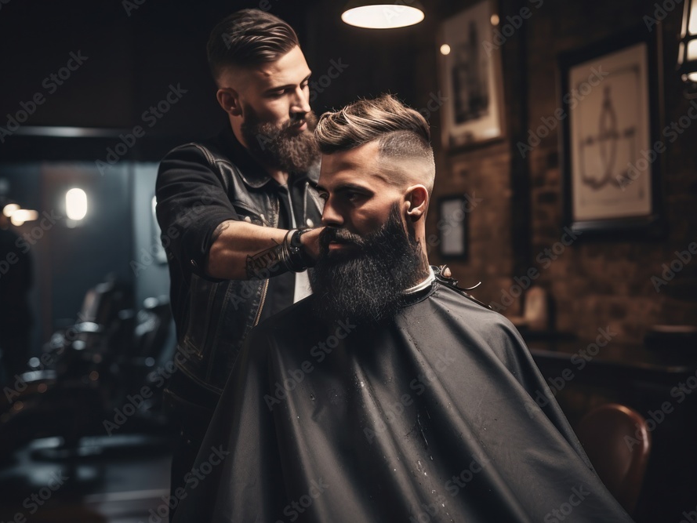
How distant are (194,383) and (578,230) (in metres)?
3.03

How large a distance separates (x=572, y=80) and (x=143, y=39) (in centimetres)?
257

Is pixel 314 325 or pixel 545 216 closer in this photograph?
pixel 314 325

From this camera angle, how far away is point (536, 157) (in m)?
4.60

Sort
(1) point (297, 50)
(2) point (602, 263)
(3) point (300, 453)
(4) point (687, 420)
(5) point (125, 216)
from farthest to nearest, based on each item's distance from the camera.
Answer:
1. (5) point (125, 216)
2. (2) point (602, 263)
3. (4) point (687, 420)
4. (1) point (297, 50)
5. (3) point (300, 453)

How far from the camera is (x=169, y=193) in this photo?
1.62m

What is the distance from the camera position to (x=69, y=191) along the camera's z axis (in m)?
6.84

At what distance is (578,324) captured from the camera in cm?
433

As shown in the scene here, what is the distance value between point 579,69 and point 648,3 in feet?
1.86

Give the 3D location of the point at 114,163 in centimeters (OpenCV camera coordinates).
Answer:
(-207, -87, 650)

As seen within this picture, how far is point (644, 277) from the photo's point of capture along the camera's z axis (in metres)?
3.78

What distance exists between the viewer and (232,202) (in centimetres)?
174

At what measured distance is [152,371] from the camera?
5.58 m

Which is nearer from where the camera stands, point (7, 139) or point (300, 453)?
point (300, 453)

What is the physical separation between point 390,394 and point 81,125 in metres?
3.52

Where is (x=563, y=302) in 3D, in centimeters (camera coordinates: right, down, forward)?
(130, 25, 446)

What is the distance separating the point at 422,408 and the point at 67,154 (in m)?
5.20

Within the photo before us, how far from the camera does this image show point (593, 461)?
1850mm

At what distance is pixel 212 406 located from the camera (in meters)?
1.74

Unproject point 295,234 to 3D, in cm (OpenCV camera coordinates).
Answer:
(-10, -5, 137)

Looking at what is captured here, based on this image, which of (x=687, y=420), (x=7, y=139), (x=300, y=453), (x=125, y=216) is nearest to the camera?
(x=300, y=453)

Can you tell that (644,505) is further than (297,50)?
Yes

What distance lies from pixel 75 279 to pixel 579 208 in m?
5.52
